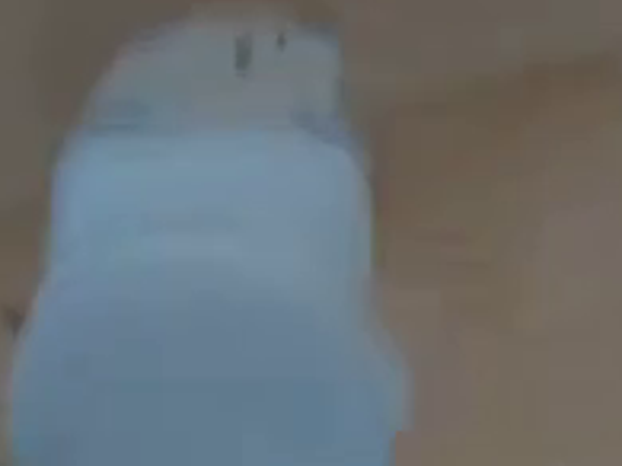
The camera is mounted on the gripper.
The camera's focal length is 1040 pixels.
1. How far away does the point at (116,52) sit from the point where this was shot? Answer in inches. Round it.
7 in
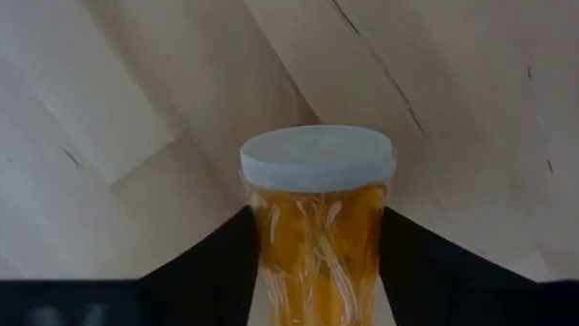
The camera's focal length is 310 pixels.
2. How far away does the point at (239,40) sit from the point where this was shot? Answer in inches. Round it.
5 in
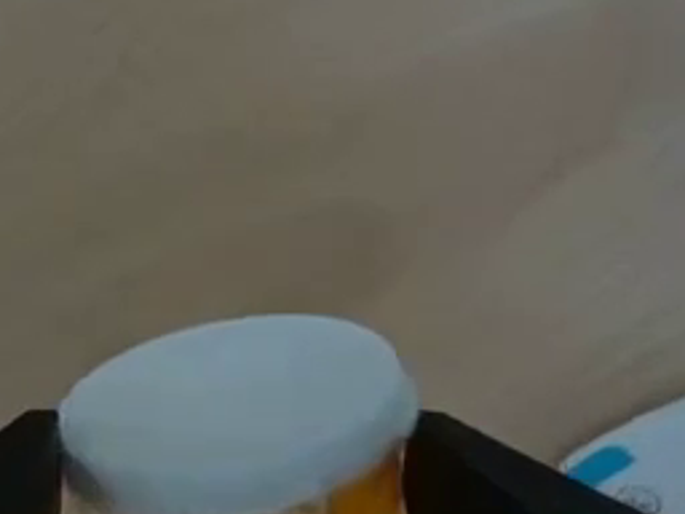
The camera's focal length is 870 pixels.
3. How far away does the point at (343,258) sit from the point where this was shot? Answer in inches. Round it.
5 in
